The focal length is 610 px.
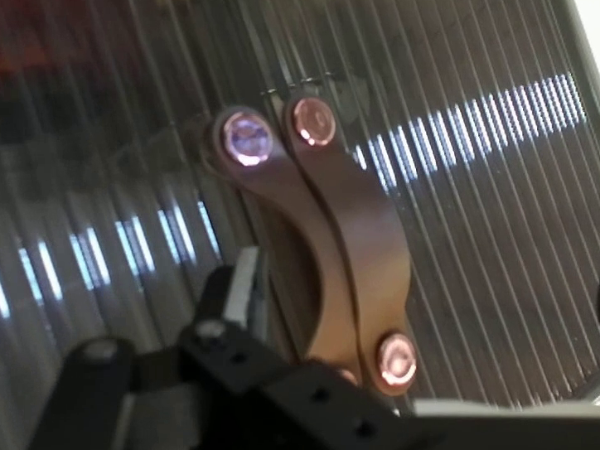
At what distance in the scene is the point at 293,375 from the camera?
0.318 ft

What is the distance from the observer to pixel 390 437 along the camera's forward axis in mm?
84

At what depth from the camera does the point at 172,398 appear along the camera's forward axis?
4.41 inches

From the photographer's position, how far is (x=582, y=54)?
11.28 inches

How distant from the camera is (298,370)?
0.322ft

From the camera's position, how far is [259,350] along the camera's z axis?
0.11m

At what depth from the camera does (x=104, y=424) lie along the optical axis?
9.3 centimetres

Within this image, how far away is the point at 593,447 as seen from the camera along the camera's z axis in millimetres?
90

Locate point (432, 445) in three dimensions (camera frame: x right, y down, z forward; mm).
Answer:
(17, 29, 81)

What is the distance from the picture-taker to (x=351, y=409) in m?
0.09

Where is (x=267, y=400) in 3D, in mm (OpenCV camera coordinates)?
(-5, 26, 93)

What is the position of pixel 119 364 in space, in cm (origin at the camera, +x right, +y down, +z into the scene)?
(-3.1, 2.4, 10.6)
